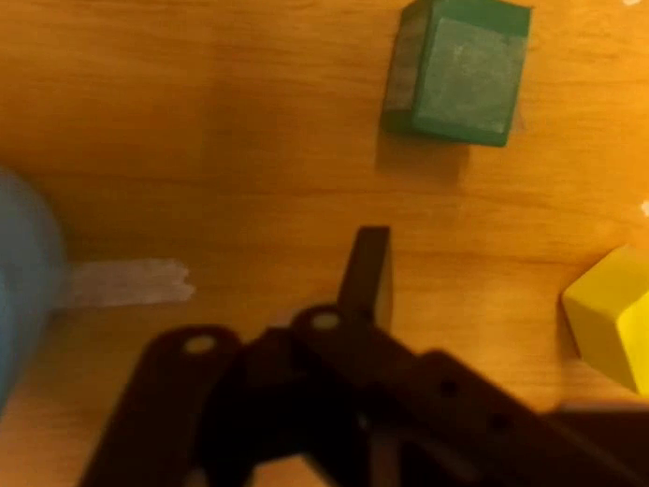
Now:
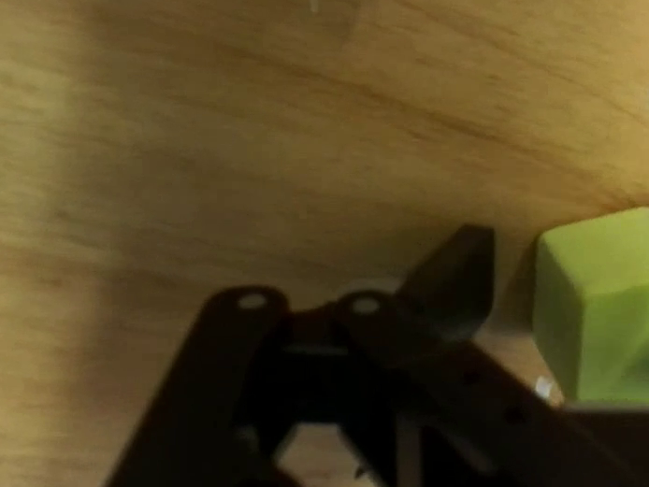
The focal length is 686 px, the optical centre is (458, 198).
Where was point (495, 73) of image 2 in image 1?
[543, 222]
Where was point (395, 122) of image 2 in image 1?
[491, 269]
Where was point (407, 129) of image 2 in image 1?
[499, 271]
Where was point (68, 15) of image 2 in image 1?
[296, 258]
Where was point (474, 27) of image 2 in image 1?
[524, 199]
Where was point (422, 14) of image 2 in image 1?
[492, 200]
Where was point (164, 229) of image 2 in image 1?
hidden
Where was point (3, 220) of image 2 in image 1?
hidden
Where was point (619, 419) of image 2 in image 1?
on the gripper
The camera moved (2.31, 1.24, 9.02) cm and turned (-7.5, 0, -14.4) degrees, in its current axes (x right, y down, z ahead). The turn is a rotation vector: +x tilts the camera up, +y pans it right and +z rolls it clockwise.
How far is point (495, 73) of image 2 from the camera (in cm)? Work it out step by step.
Same point in image 1: (543, 222)
Lens distortion: small
Without the rotation = (543, 222) rotated by (7.5, 0, 14.4) degrees = (546, 153)
Parallax in y = 153 - 73 = 80 px
Pixels from centre = 153 - 198 = -45 px
Depth = (focal length × move down - pixels from centre × move ahead) / parallax = (686 × 1.24 - (-45) × 9.02) / 80 = (850.64 - (-405.9)) / 80 = 1256.54 / 80 = 15.7 cm
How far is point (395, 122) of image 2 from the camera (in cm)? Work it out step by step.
Same point in image 1: (491, 269)
Lens distortion: small
Without the rotation = (491, 269) rotated by (7.5, 0, 14.4) degrees = (483, 186)
Parallax in x = 483 - 395 = 88 px
Pixels from centre = 483 - 458 = 25 px
Depth = (focal length × move right - pixels from centre × move ahead) / parallax = (686 × 2.31 - 25 × 9.02) / 88 = (1584.66 - 225.5) / 88 = 1359.16 / 88 = 15.4 cm
